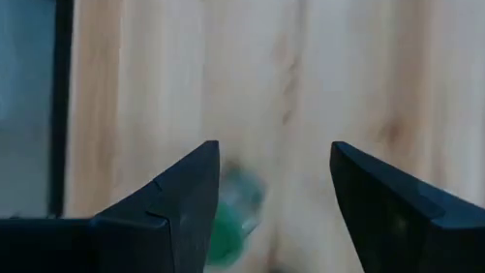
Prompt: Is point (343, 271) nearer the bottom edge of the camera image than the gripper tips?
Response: Yes.

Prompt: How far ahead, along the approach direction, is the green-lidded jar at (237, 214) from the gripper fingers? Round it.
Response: 0.06 m.

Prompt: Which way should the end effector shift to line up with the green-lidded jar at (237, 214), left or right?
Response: Left.

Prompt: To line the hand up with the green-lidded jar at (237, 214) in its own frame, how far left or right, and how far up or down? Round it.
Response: Left 0.02 m / down 0.08 m.

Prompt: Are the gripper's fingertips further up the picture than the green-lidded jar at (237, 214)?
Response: Yes.

